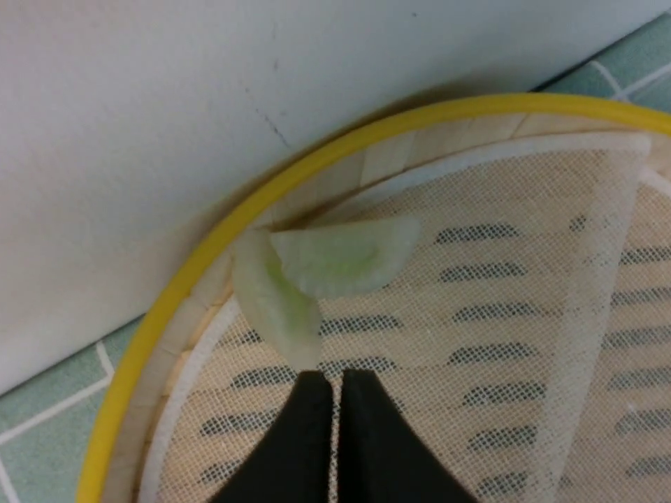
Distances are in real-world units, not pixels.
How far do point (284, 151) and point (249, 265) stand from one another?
0.039 meters

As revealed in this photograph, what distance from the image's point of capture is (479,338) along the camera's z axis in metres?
0.210

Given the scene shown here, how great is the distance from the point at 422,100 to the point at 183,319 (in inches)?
4.27

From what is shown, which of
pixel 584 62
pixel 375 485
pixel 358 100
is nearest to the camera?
pixel 375 485

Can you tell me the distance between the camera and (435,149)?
21.4cm

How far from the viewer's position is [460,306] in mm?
213

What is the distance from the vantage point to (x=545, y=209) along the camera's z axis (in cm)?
21.7

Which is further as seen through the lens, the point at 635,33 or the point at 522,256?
the point at 635,33

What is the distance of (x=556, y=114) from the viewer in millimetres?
212

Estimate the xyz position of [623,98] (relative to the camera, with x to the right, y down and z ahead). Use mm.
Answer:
(132, -70, 295)

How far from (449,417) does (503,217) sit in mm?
70

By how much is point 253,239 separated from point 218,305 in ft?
0.085

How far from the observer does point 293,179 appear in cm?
19.3

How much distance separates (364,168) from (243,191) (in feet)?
0.136

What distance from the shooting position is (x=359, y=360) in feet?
0.670

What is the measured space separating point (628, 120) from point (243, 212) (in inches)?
5.18

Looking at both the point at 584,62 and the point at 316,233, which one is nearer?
the point at 316,233

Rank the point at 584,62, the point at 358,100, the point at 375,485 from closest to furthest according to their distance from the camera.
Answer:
the point at 375,485, the point at 358,100, the point at 584,62

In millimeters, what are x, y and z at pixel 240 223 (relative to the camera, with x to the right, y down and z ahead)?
(-29, -9, 191)

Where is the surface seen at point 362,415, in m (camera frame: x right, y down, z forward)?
(0.004, 0.025, 0.095)

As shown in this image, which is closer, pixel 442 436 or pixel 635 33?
pixel 442 436

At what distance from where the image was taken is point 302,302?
0.203 meters

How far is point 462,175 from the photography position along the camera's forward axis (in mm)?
219
